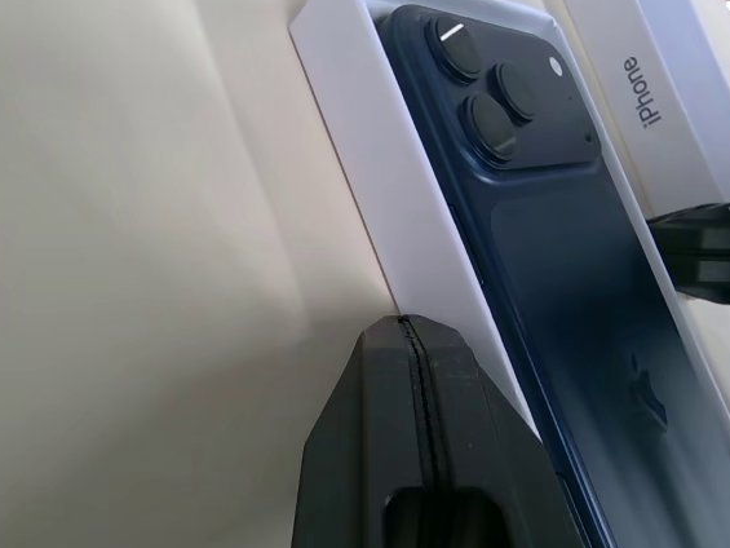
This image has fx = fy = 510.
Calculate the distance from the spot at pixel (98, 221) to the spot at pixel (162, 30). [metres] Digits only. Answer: 0.040
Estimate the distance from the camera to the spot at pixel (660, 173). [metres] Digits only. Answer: 0.211
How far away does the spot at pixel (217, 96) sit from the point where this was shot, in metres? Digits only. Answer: 0.094
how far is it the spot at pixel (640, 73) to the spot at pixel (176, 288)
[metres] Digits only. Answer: 0.218
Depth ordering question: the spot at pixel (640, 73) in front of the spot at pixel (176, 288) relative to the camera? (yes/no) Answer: no
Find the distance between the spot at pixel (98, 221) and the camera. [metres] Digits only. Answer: 0.073
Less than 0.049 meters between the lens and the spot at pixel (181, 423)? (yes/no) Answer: no
